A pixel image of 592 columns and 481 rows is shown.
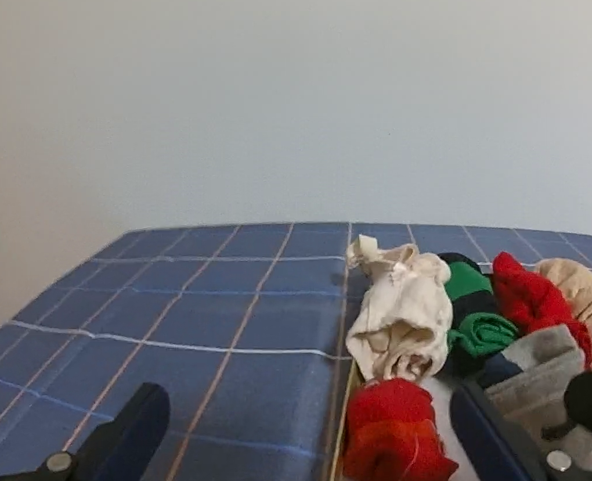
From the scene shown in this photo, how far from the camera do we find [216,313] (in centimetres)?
28.5

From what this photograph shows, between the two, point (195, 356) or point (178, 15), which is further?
point (178, 15)

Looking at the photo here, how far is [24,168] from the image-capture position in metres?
0.511

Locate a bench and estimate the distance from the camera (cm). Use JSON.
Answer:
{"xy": [156, 355], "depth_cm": 23.6}

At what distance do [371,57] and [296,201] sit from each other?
218mm

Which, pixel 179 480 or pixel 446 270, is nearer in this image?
pixel 179 480

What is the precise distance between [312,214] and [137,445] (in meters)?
0.432

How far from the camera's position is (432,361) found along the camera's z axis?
16.8cm

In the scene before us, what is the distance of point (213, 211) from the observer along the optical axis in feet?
1.668

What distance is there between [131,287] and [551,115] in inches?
21.96

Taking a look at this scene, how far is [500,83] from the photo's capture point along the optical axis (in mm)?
369

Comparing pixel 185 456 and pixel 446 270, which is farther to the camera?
pixel 446 270

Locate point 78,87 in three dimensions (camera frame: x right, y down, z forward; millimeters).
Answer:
(-340, -251, 446)

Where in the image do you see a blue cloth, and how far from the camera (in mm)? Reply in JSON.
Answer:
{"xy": [226, 413], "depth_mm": 181}

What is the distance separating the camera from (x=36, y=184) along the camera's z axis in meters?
0.523

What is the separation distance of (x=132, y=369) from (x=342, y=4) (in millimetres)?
442

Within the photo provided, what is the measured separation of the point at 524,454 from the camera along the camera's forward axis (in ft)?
0.190

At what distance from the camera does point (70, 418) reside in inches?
6.82

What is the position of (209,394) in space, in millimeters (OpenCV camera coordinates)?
(-53, 92, 196)
